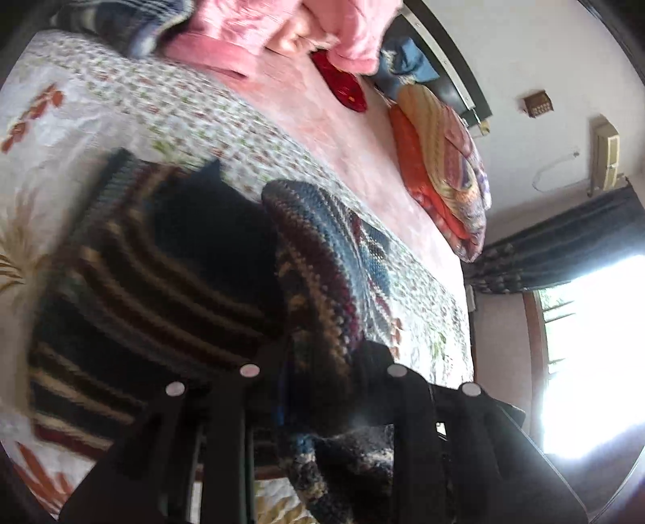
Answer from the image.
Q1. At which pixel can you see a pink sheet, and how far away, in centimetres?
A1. (343,153), 49cm

